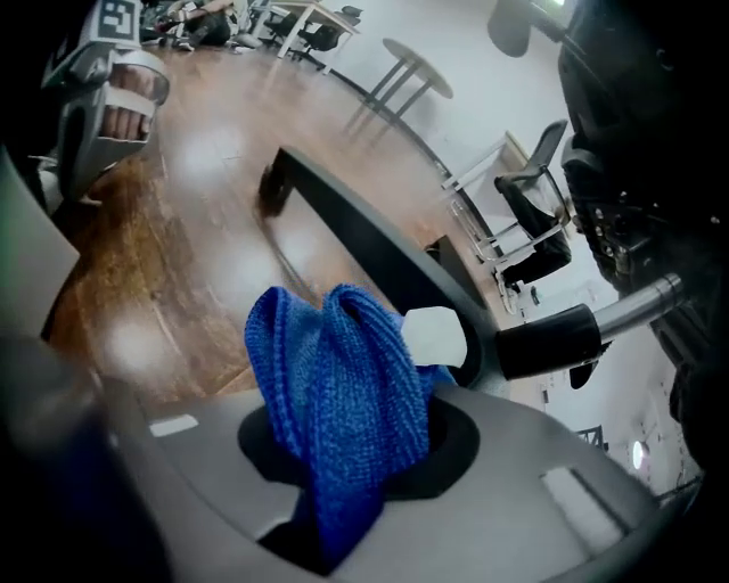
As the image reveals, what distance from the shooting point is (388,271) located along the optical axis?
15.1 cm

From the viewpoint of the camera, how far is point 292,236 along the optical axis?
0.247 meters

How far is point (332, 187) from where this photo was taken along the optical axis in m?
0.159

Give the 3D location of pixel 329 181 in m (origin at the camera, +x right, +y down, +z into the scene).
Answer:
(-0.034, -0.112, 0.166)

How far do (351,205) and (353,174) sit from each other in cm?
39.6

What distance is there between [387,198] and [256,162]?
39.2 centimetres

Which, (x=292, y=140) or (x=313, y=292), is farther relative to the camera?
(x=292, y=140)

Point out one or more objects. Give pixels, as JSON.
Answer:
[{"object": "bunched blue cloth", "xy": [337, 376]}]

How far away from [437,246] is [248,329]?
444mm

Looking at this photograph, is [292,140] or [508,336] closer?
[508,336]

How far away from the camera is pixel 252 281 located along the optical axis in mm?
187

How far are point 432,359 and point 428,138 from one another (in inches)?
108.57

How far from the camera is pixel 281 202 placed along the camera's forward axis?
0.260 metres

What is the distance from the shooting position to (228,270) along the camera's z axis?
17.4 centimetres

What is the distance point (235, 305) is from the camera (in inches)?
6.53

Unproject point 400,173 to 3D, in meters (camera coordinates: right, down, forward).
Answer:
(0.188, -0.556, 0.746)

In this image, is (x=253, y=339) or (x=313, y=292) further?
(x=313, y=292)

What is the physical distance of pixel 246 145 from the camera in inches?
10.11
